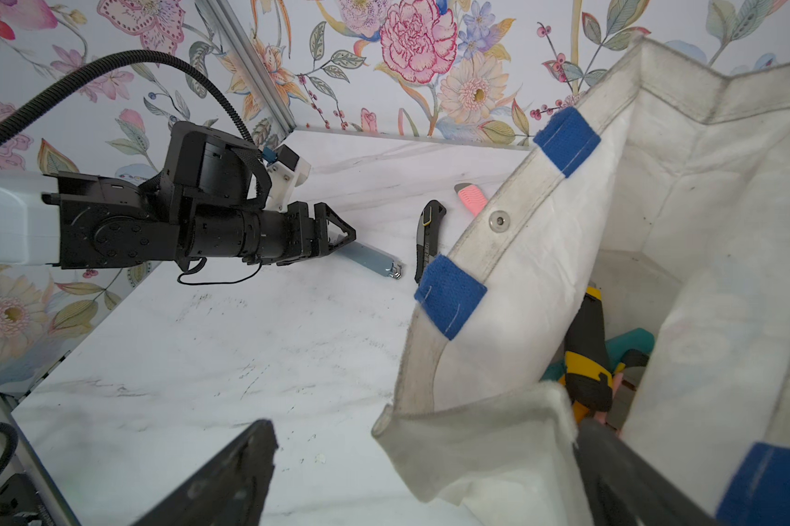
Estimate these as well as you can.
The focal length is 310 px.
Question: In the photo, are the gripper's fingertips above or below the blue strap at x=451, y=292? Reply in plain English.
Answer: In the photo, the gripper's fingertips are below the blue strap at x=451, y=292.

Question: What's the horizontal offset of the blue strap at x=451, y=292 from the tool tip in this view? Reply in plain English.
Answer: 1.4 centimeters to the right, roughly.

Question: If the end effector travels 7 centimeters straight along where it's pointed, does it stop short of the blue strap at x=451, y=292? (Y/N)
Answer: Y

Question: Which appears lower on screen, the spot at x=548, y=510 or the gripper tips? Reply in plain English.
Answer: The spot at x=548, y=510 is lower in the camera image.

